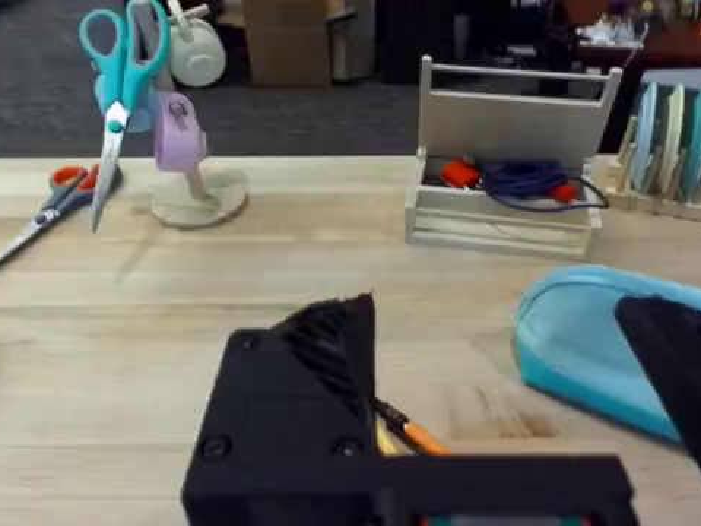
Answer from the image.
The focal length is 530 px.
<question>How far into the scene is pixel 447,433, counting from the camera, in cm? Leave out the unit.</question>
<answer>36.6</answer>
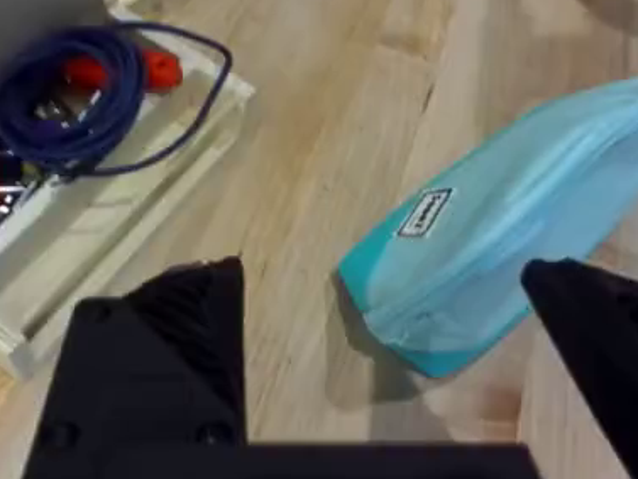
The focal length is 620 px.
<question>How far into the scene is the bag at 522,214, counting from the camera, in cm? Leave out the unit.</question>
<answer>25.5</answer>
